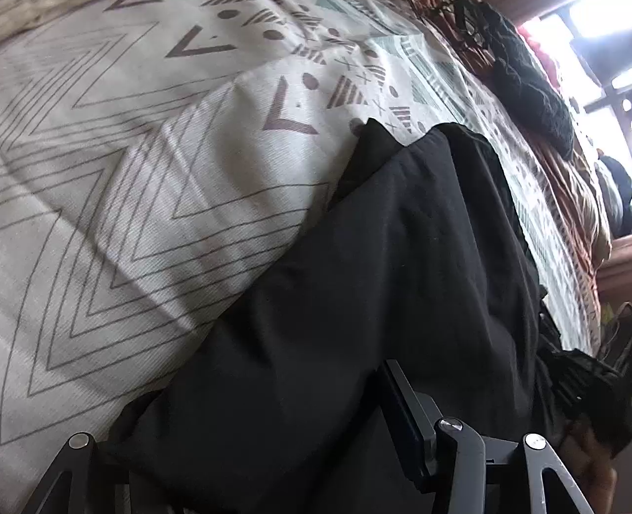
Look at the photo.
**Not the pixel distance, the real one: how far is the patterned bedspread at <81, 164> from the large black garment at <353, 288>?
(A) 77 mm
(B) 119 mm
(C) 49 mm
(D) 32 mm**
(B)

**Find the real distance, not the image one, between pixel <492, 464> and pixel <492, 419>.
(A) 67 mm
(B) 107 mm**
(B)

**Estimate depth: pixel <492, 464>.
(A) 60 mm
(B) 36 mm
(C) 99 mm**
(A)

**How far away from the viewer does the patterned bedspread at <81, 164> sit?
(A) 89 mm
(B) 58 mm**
(A)

